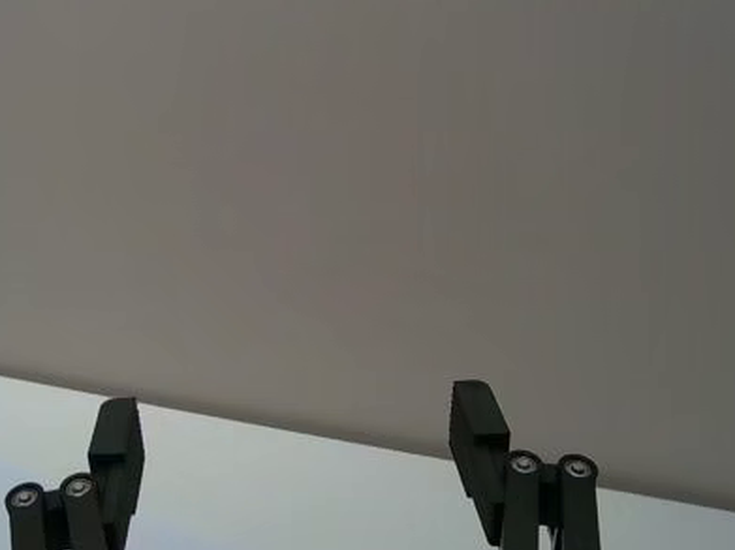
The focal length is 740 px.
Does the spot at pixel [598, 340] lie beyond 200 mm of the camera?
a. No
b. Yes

b.

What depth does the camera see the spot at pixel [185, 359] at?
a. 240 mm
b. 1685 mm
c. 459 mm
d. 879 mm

c.

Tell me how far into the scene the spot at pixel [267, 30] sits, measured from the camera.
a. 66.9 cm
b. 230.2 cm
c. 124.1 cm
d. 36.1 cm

d.

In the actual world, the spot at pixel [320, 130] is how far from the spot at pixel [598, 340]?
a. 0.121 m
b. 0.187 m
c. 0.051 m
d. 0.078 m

b.

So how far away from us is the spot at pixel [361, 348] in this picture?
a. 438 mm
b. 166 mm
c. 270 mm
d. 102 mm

a.

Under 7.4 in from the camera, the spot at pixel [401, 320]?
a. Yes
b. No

b.

